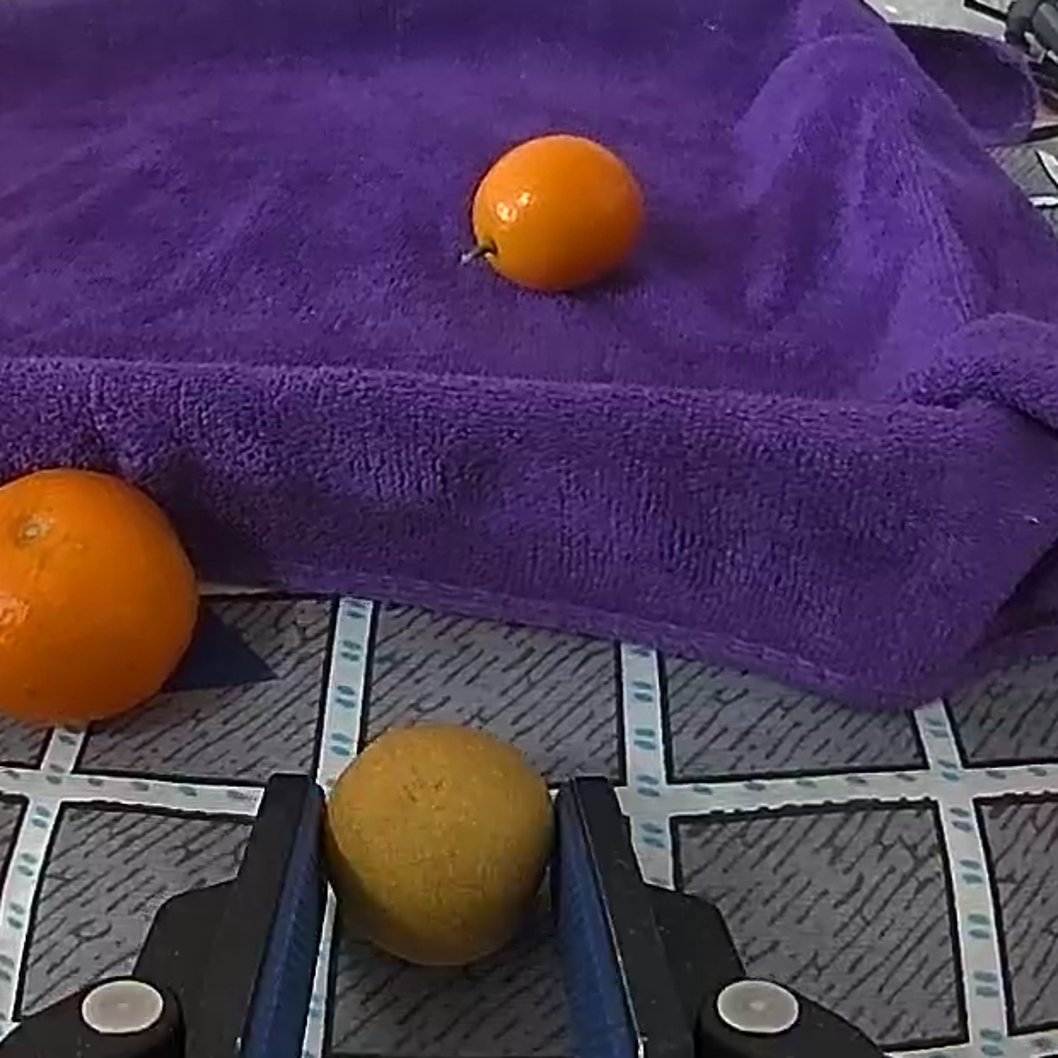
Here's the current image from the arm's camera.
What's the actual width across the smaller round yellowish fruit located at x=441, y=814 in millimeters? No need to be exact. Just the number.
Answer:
25
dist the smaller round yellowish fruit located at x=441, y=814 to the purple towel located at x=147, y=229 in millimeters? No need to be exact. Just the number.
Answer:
180
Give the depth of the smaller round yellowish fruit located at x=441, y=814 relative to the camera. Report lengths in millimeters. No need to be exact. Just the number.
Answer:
109
